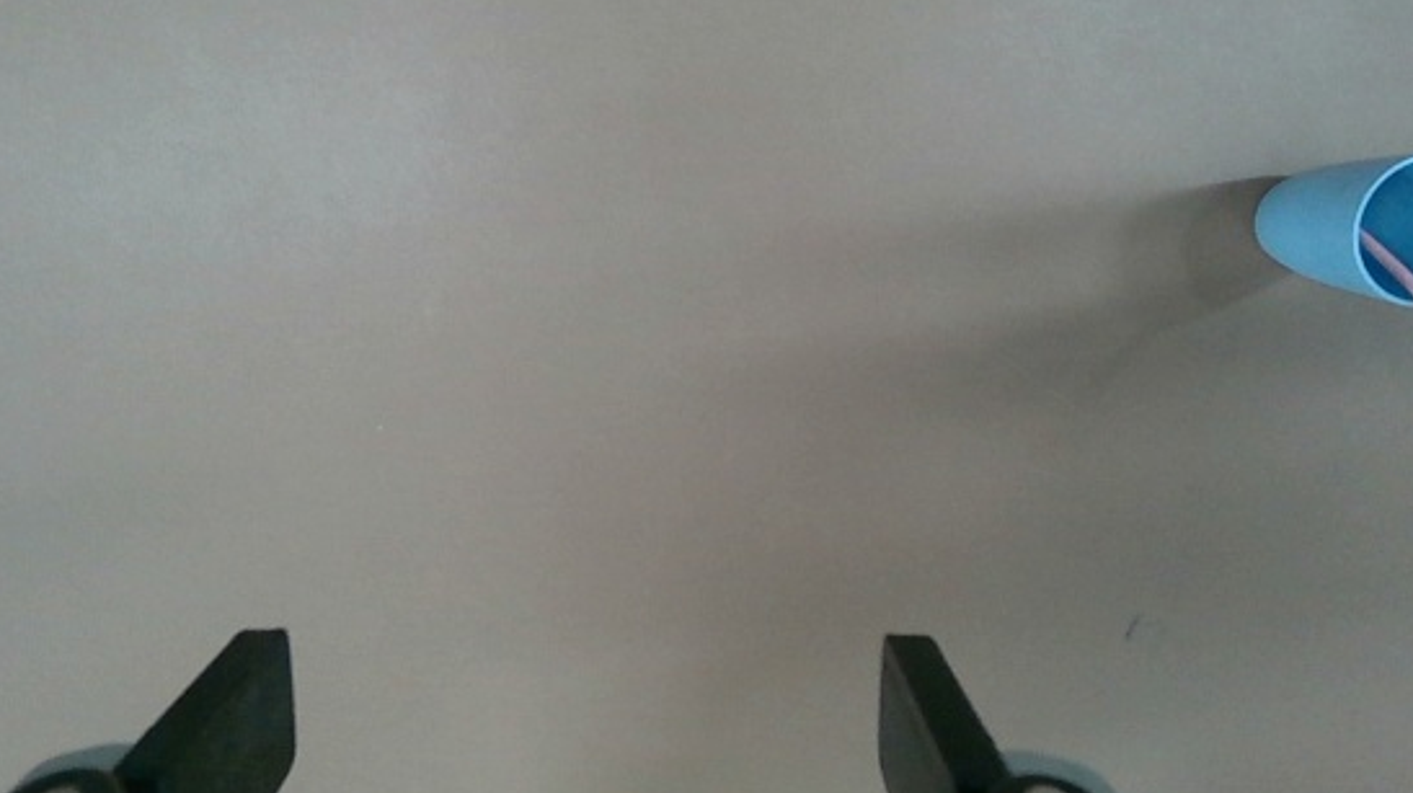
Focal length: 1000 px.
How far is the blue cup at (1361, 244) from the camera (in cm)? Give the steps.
Real size ≈ 7.3 cm
Opposite edges: (1361, 161), (1361, 293)
Size in pixels = 293 - 161 = 132 px
Depth = focal length × real size / size in pixels = 1000 × 7.3 / 132 = 55.3 cm
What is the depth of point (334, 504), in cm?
62.6
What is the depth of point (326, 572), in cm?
63.2
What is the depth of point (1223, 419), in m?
0.626
